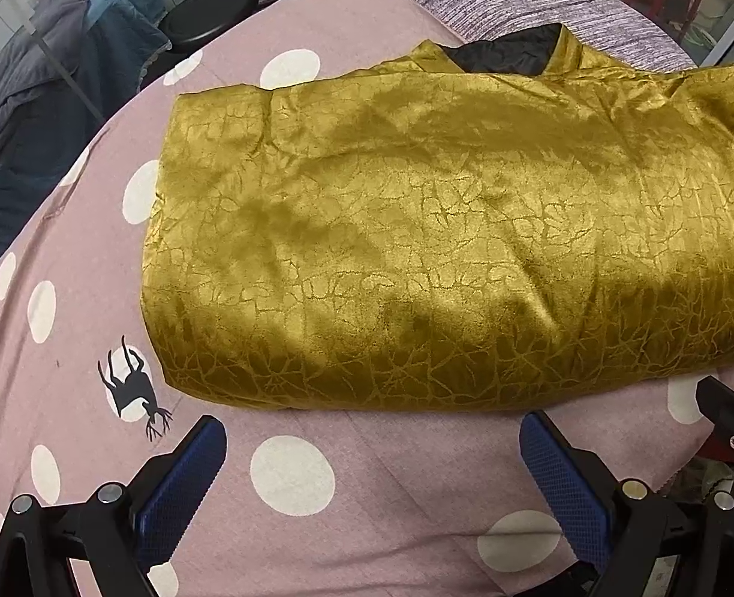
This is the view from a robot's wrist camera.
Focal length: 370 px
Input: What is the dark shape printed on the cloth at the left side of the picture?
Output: It is a black silhouette of a deer with antlers, shown upside down.
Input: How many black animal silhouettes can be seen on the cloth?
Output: There is one black animal silhouette in view.
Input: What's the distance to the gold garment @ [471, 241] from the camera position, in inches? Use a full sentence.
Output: The camera is separated from the gold garment @ [471, 241] by 6.8 in.
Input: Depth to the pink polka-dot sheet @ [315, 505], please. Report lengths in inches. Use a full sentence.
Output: Relative to the camera, the pink polka-dot sheet @ [315, 505] sits at a depth of 9.5 in.
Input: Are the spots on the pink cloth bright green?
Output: No, the spots on the pink cloth are a creamy white.
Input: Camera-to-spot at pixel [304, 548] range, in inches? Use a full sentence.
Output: Looking through the camera, the spot at pixel [304, 548] is about 9.3 in away.
